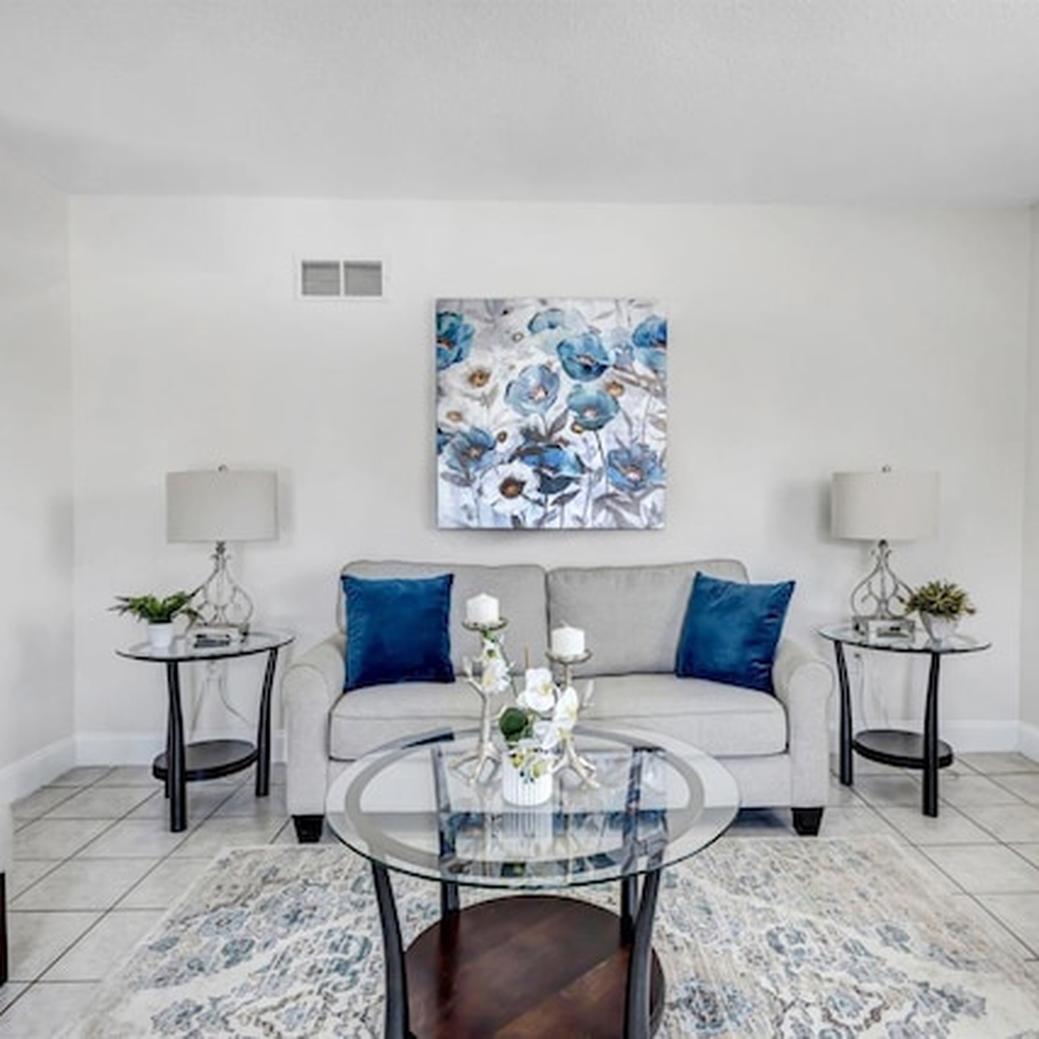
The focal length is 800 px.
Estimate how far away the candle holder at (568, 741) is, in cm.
202.0
